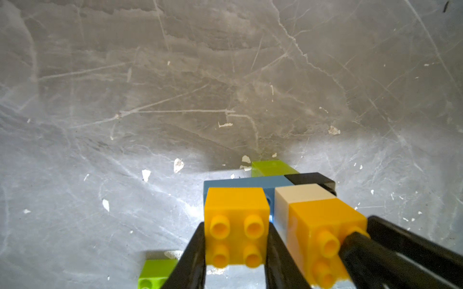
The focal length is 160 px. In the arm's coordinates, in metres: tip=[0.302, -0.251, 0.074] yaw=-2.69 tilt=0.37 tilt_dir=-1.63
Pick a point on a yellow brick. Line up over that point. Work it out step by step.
Yellow brick: pixel (237, 209)
Spot straight below the gripper: (233, 231)
Gap right in the image ≈ 0.000 m
Gap up in the image ≈ 0.021 m
Image right, in the arm's axes = (cos(yaw), sin(yaw)) = (cos(-2.69), sin(-2.69)) = (-0.900, -0.436)
Image up, in the arm's axes = (-sin(yaw), cos(yaw)) = (0.436, -0.900)
Move = gap right × image right + gap up × image up = 0.000 × (-0.900, -0.436) + 0.021 × (0.436, -0.900) = (0.009, -0.019) m
Goal = tip + move = (0.302, -0.251) + (0.009, -0.019) = (0.311, -0.270) m
Distance to move = √(0.009² + (-0.019)²) = 0.021 m
Already lined up (within 0.02 m)? 0.021 ≥ 0.02, so no
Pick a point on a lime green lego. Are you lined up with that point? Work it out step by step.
Lime green lego: pixel (156, 271)
Spot straight below the gripper: (233, 231)
Gap right in the image ≈ -0.062 m
Gap up in the image ≈ -0.071 m
Image right, in the arm's axes = (cos(yaw), sin(yaw)) = (cos(-2.69), sin(-2.69)) = (-0.900, -0.436)
Image up, in the arm's axes = (-sin(yaw), cos(yaw)) = (0.436, -0.900)
Move = gap right × image right + gap up × image up = -0.062 × (-0.900, -0.436) + (-0.071) × (0.436, -0.900) = (0.025, 0.091) m
Goal = tip + move = (0.302, -0.251) + (0.025, 0.091) = (0.327, -0.160) m
Distance to move = √(0.025² + 0.091²) = 0.094 m
Lined up (within 0.02 m)? 0.094 ≥ 0.02, so no
